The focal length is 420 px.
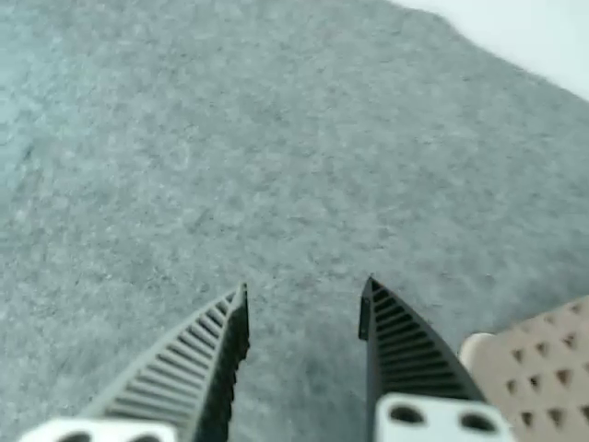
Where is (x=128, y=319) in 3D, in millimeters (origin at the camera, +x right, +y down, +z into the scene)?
(-75, 44, 189)

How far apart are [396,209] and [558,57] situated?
19.7 centimetres

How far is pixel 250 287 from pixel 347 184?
8.3 centimetres

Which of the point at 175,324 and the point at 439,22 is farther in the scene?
the point at 439,22

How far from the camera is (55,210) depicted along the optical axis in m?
0.198

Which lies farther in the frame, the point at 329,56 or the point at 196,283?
the point at 329,56

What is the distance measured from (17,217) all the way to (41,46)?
105 millimetres

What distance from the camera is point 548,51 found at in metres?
0.320

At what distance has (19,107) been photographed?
215mm

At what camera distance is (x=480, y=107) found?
11.29 inches

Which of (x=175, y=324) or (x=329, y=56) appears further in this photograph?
(x=329, y=56)

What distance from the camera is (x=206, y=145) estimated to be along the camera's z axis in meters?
0.231

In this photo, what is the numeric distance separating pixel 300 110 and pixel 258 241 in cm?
9.1

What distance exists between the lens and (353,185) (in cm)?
24.4

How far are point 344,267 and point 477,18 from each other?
228 millimetres

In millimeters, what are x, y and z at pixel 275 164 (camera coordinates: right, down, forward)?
(-11, -32, 237)

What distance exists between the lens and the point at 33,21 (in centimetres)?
23.6

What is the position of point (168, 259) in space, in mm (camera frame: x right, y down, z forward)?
(-61, 19, 203)

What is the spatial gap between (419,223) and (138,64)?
187 millimetres

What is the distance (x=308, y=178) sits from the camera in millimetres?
238

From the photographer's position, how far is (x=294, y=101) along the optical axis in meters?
0.259
